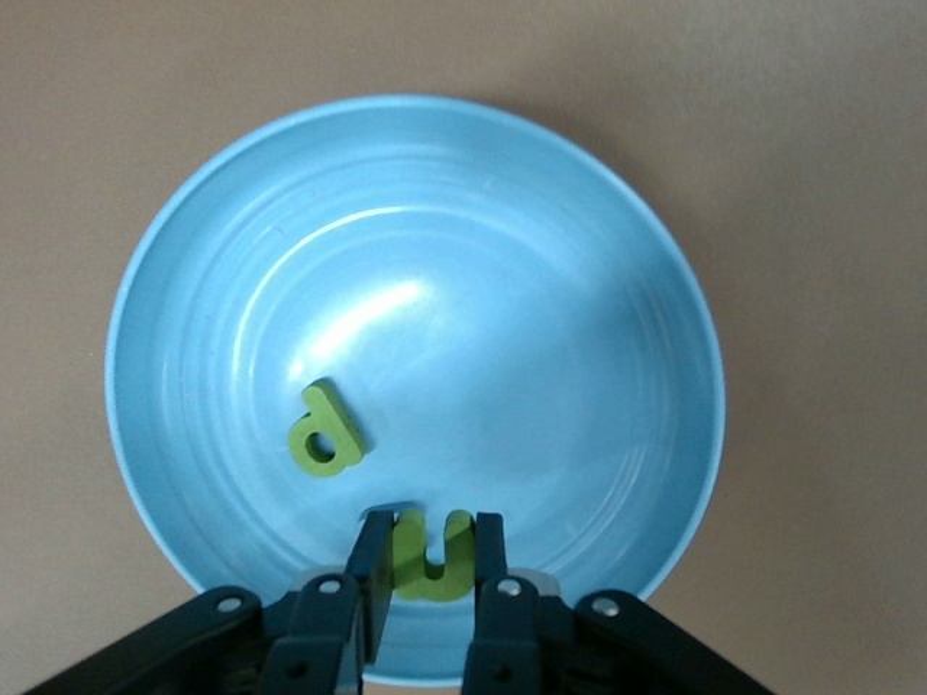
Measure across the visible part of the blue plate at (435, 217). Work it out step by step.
Real size ~ 19.2 cm
Edge pixels: (107, 350), (717, 347)
Apparent size = sqrt((717 - 107)**2 + (350 - 347)**2) = 610 px
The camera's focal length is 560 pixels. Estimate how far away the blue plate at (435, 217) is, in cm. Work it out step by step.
Depth = focal length * real size / apparent size = 560 * 19.2 / 610 = 17.6 cm
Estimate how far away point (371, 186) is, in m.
0.181
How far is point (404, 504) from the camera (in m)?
0.210
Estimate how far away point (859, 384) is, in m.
0.193
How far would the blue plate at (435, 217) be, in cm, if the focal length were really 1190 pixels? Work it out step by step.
Depth = focal length * real size / apparent size = 1190 * 19.2 / 610 = 37.5 cm
